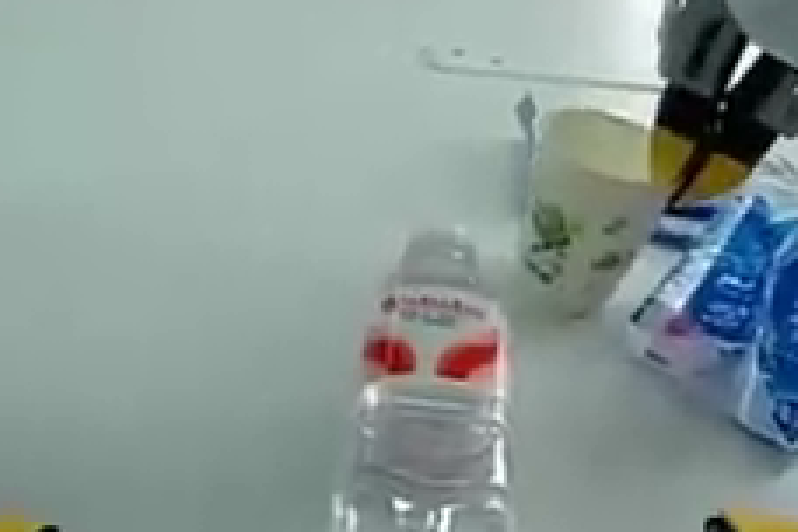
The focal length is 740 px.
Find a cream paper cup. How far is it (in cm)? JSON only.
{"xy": [582, 215], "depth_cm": 31.2}
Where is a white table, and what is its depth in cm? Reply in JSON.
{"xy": [117, 145], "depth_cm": 43.3}
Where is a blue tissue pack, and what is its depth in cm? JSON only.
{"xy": [768, 306], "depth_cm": 30.2}
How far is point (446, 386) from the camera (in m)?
0.223
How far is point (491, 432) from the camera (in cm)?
21.5
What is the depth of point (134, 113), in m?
0.474
